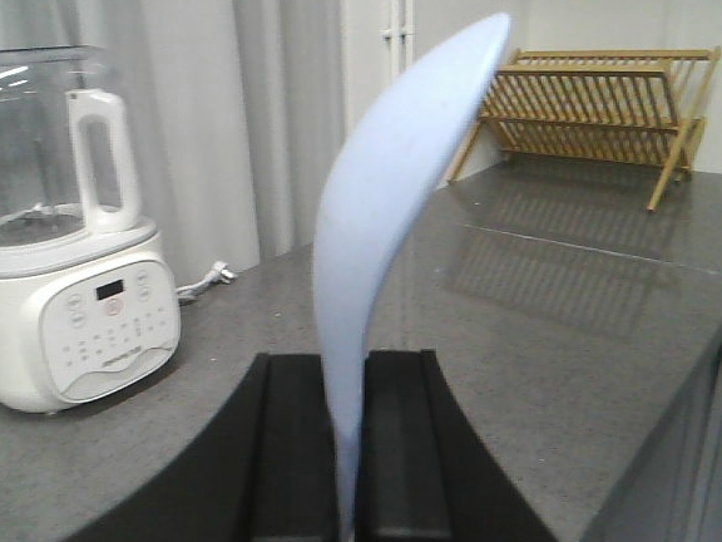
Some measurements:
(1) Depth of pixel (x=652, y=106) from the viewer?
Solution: 116.4 centimeters from the camera.
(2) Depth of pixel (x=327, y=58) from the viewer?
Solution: 106.5 centimeters from the camera.
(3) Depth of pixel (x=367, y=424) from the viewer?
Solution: 9.6 centimeters from the camera.
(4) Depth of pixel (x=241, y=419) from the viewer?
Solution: 9.1 centimeters from the camera.
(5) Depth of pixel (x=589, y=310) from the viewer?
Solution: 84.9 centimeters from the camera.
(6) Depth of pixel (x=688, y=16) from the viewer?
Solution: 134.6 centimeters from the camera.
